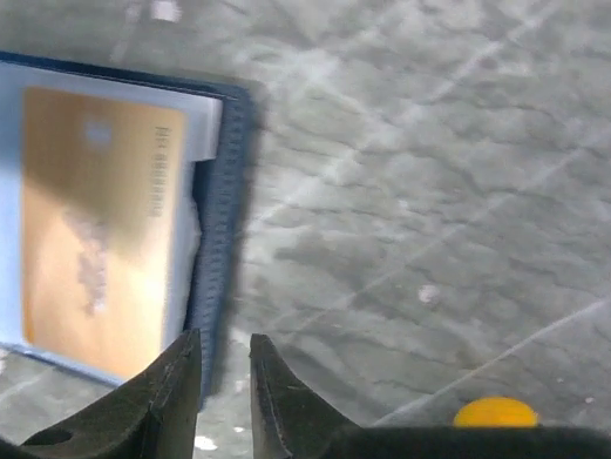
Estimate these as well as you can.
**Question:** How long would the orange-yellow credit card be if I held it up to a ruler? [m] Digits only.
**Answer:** 0.085

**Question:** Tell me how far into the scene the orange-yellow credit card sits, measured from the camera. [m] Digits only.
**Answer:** 0.147

